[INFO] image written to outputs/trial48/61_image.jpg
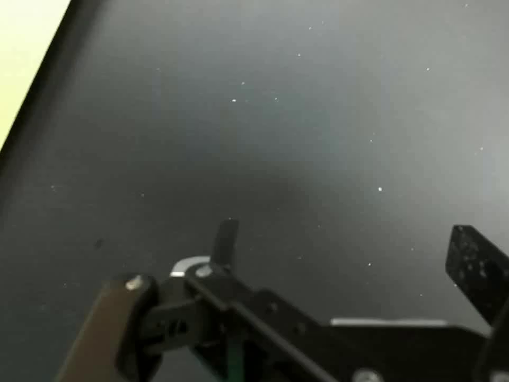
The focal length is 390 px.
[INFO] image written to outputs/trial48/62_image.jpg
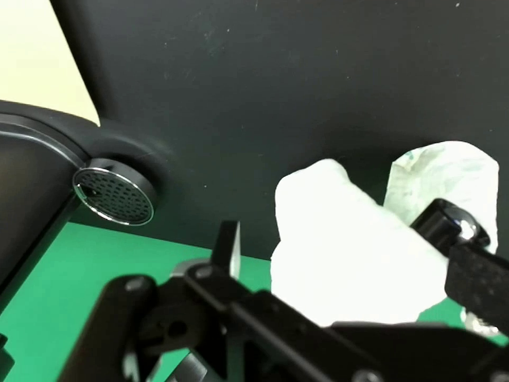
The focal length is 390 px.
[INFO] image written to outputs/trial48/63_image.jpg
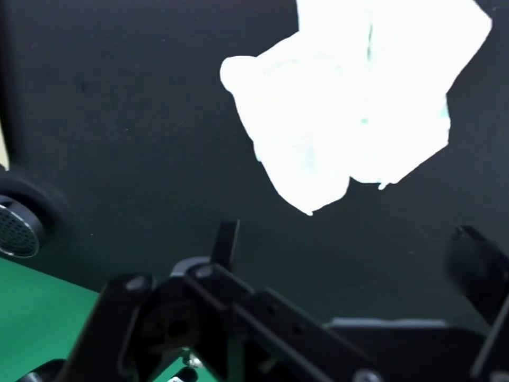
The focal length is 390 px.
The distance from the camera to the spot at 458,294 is 16.4 in.
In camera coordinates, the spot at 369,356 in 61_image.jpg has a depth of 2.9 in.
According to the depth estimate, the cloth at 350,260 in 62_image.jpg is 7.8 in from the camera.
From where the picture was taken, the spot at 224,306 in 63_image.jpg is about 3.8 in away.
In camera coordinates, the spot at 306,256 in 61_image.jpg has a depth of 11.7 in.
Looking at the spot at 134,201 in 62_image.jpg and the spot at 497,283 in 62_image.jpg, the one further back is the spot at 134,201 in 62_image.jpg.
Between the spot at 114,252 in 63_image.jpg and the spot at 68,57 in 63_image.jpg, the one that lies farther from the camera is the spot at 114,252 in 63_image.jpg.
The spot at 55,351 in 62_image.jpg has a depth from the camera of 24.5 in.
